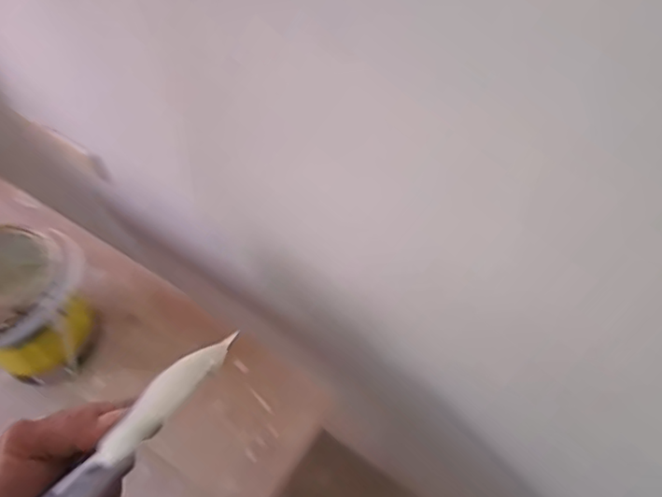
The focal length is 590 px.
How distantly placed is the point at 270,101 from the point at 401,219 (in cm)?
47.0

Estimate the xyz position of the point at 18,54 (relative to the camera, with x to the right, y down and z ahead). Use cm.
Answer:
(-65.0, -40.3, 118.3)

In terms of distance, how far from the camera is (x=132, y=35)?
1.329 m

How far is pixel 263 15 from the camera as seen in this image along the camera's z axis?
145.4cm

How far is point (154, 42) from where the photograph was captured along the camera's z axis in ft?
4.521

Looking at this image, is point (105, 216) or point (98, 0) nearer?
point (98, 0)

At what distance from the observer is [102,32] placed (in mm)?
1284

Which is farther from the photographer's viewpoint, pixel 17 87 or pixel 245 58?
pixel 245 58

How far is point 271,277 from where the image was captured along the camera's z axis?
5.244 ft

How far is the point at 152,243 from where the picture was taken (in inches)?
69.64

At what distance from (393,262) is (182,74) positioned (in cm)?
70.6

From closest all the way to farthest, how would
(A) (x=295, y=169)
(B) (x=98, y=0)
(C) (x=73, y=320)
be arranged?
1. (C) (x=73, y=320)
2. (B) (x=98, y=0)
3. (A) (x=295, y=169)

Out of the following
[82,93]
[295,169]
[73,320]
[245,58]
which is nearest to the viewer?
[73,320]

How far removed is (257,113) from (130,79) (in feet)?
1.129

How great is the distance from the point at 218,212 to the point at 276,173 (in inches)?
8.72

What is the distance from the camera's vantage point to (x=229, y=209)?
1.790 m

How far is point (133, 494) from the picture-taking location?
784 millimetres

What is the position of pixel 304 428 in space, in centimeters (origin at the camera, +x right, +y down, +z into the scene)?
(-3.8, 26.0, 85.4)

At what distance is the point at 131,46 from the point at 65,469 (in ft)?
4.062

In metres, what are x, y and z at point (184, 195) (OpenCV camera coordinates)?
(-0.439, -0.158, 1.739)

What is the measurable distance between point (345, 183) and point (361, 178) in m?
0.056

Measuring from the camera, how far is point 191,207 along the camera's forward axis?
1.751m

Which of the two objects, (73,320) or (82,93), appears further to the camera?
(82,93)
